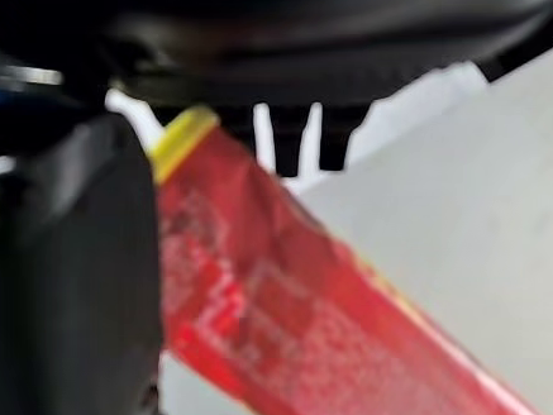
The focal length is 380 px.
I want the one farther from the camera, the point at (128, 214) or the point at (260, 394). point at (260, 394)
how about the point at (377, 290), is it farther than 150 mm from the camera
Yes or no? no
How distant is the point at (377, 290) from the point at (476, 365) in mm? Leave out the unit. 37
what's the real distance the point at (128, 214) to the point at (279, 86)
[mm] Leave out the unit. 36
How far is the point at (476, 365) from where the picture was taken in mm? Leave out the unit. 108
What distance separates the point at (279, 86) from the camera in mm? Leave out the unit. 72
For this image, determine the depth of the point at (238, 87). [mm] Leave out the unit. 71
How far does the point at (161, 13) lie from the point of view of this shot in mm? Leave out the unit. 50
